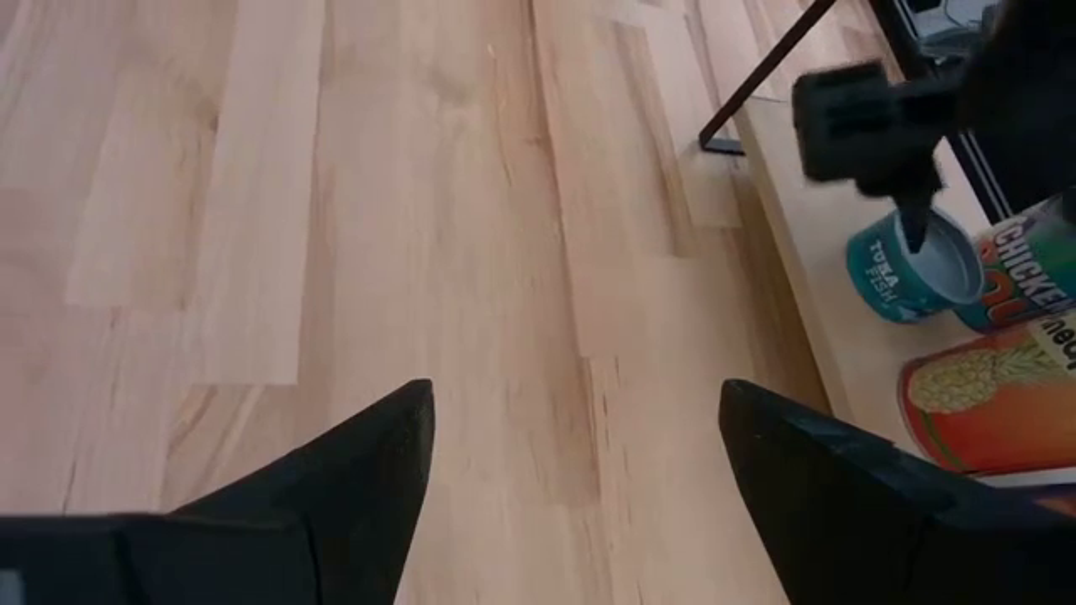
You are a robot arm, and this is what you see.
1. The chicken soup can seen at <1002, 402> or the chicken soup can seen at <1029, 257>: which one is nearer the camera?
chicken soup can seen at <1002, 402>
